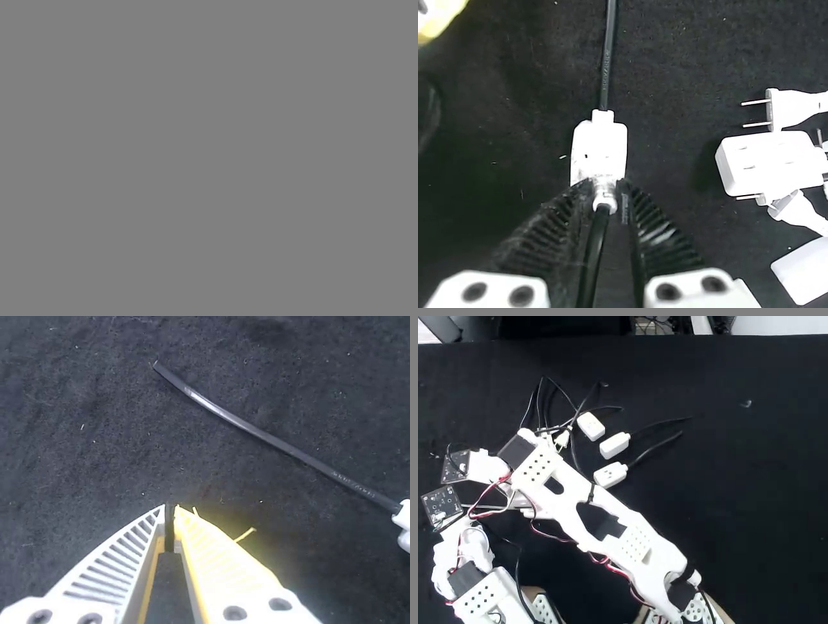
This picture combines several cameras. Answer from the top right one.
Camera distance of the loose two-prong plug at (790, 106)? Around 6.0 in.
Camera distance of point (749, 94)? Around 6.4 in.
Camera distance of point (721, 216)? Around 7.7 in.
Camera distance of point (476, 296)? Around 2.7 in.
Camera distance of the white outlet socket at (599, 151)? Around 6.0 in.
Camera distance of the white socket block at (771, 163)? Around 6.0 in.
